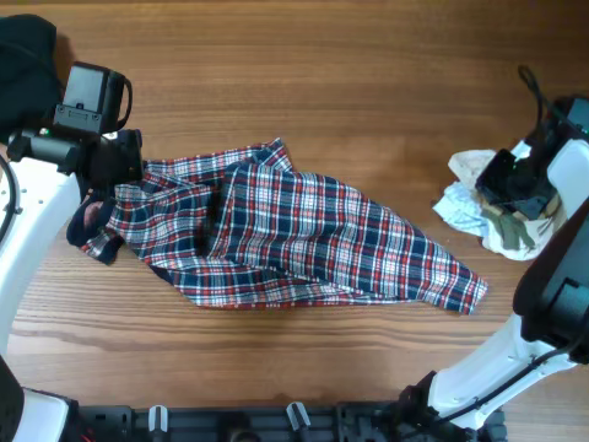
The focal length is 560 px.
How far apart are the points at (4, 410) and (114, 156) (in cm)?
32.1
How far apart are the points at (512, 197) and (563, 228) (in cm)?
32.4
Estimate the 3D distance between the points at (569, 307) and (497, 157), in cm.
40.7
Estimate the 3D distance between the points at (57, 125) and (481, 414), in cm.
56.3
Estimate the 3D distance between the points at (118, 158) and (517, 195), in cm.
56.5
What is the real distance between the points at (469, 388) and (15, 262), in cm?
49.7
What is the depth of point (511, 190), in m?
0.806
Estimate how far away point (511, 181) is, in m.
0.796
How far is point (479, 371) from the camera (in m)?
0.600
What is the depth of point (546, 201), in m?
0.825
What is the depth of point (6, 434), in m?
0.459
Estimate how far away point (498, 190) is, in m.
0.833
